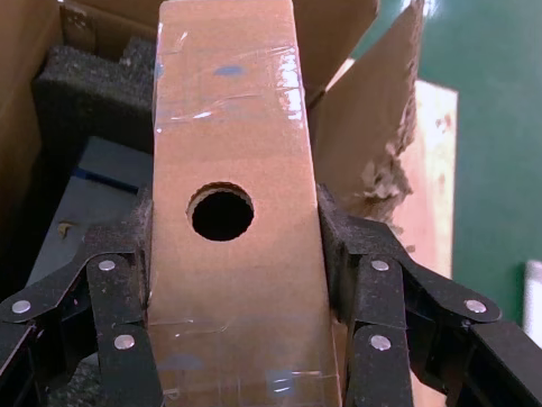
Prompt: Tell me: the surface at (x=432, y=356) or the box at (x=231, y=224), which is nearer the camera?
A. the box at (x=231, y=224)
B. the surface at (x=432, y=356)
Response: B

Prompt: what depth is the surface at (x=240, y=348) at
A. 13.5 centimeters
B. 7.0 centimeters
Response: A

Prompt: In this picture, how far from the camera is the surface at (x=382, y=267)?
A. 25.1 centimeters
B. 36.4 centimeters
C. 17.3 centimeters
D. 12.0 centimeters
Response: D

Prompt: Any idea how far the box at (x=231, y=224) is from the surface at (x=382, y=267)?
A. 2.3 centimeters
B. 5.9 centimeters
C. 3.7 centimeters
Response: B

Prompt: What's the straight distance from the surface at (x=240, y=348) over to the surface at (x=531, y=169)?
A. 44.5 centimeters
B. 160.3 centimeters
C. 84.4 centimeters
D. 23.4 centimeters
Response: B

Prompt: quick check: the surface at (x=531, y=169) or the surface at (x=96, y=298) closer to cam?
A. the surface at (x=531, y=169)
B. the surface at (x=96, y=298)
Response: B

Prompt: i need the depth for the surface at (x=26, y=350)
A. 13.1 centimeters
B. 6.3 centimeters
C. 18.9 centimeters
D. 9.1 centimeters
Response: D

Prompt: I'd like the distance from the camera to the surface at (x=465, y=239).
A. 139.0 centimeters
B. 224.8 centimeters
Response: A

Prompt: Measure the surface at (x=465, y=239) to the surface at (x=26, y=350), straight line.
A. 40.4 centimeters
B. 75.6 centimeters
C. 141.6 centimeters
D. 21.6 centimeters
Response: C

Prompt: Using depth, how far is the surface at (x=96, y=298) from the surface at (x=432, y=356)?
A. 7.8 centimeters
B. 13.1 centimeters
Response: A

